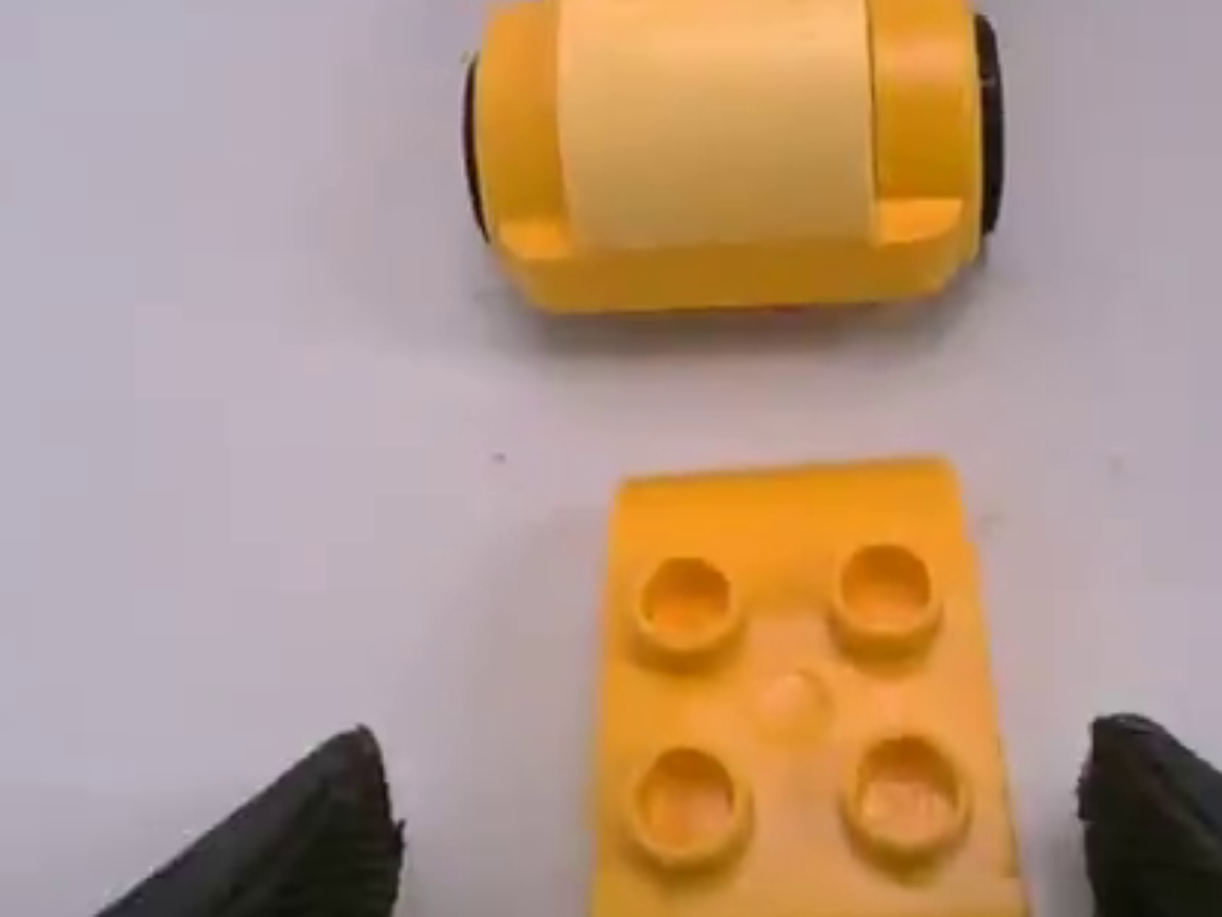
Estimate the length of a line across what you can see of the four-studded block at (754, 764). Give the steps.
Actual size ≈ 3.0 cm
Edges: (597, 764), (1004, 764)
Size in the image = 1004 − 597 = 407 px
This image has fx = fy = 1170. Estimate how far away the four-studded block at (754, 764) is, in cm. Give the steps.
Distance = focal length × actual size ÷ size in the image = 1170 × 3.0 ÷ 407 = 8.6 cm
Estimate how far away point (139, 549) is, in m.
0.133
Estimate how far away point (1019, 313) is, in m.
0.141
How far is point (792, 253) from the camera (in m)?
0.125
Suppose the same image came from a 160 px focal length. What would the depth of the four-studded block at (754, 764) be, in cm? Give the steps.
Distance = focal length × actual size ÷ size in the image = 160 × 3.0 ÷ 407 = 1.2 cm
